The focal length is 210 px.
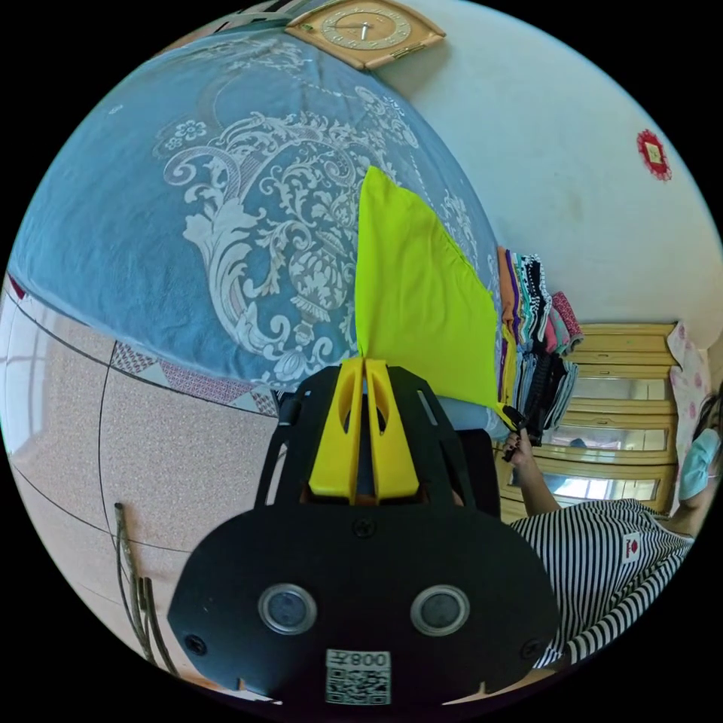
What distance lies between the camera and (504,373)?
103.4 cm

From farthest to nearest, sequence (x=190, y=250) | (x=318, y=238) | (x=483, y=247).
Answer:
(x=483, y=247)
(x=318, y=238)
(x=190, y=250)

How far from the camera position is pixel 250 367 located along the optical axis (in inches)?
9.65

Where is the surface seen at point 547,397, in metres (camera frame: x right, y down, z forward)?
(1.391, 0.220, 1.242)

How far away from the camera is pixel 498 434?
125.1cm

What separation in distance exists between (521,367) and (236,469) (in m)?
2.025

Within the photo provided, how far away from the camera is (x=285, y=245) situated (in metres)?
0.244

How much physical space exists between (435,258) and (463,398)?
1.400 feet

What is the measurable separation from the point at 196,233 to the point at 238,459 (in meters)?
0.979

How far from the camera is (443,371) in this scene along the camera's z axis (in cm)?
52.2

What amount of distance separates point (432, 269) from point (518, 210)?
4.047ft

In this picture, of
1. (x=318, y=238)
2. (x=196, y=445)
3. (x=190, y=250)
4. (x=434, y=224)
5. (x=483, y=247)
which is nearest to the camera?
(x=190, y=250)

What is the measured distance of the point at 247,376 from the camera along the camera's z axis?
0.842ft

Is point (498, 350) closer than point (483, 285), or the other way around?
point (483, 285)

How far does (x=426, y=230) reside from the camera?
1.502 ft

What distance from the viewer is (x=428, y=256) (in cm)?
45.5

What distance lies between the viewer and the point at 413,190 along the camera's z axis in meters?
0.467

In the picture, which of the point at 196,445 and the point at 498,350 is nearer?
the point at 196,445

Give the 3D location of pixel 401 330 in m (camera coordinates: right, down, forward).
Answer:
(0.072, -0.073, 0.396)

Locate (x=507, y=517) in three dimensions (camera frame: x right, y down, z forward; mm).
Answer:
(1513, 1570, 1591)

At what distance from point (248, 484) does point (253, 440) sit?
0.236 metres

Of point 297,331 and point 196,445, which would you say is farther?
point 196,445

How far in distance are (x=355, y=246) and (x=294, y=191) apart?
0.136m
